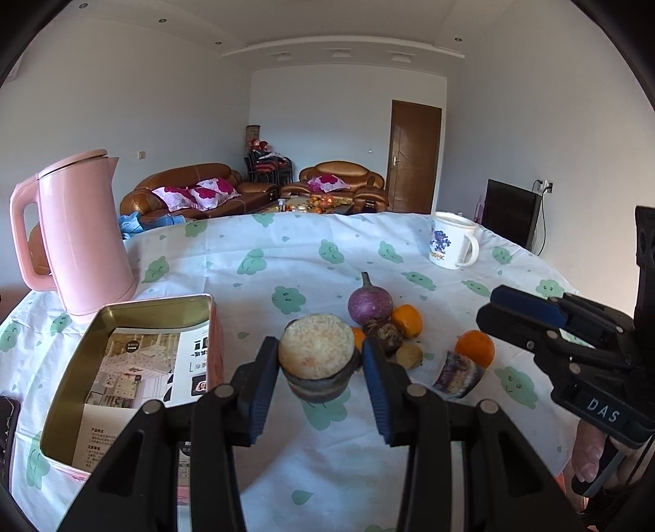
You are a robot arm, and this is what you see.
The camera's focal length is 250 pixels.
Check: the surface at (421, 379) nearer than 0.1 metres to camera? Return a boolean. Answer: False
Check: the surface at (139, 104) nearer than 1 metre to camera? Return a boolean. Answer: False
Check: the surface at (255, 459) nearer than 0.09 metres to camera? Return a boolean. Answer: False
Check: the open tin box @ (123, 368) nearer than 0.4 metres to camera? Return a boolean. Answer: True
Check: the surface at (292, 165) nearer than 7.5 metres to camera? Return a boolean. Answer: True
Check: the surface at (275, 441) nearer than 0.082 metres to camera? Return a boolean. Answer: False
